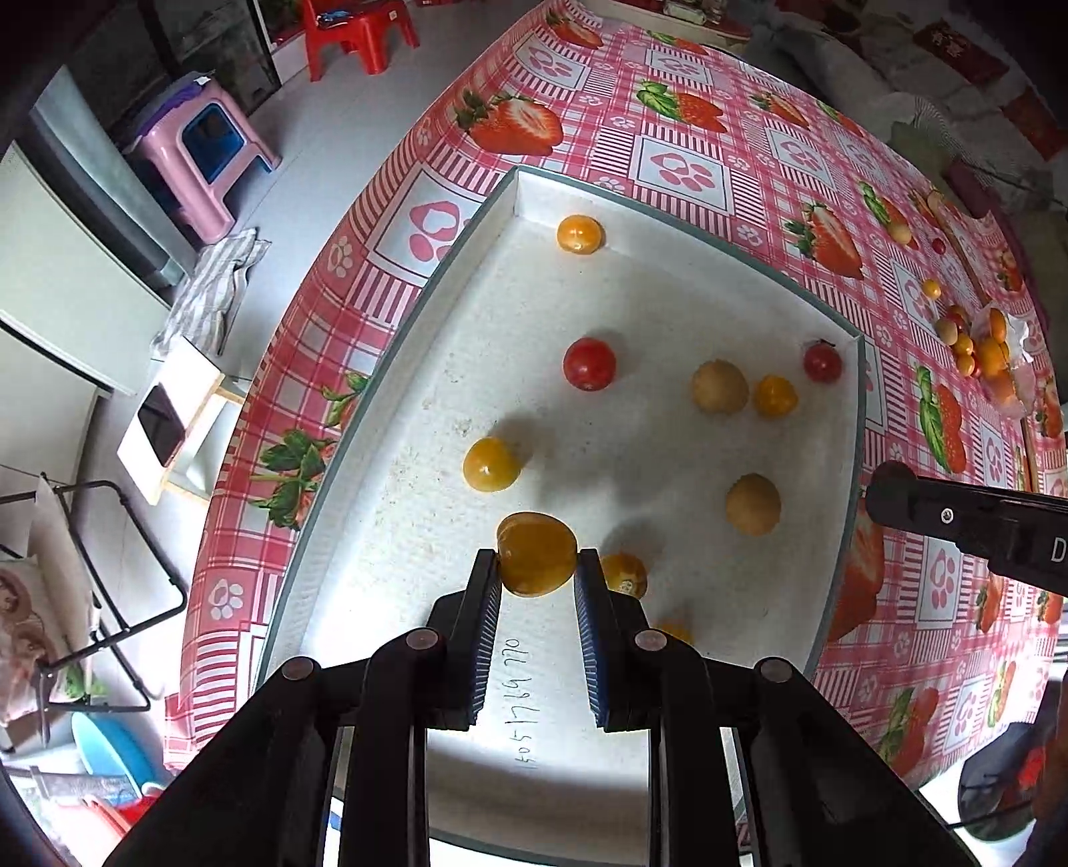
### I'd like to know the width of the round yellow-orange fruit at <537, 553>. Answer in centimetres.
2.3

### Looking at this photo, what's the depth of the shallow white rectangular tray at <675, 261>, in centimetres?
19.2

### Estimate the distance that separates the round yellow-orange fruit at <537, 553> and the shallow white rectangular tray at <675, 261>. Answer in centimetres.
17.0

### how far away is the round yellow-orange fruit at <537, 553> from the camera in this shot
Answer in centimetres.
10.9

